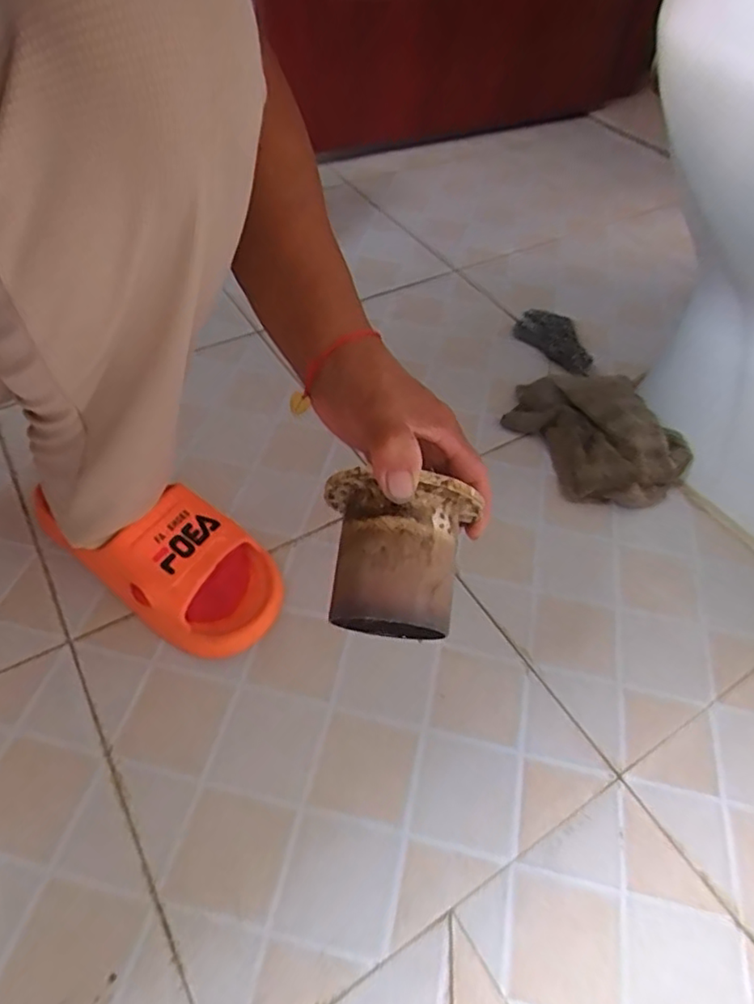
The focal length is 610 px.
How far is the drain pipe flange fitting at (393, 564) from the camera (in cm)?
33.9
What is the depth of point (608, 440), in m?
0.60
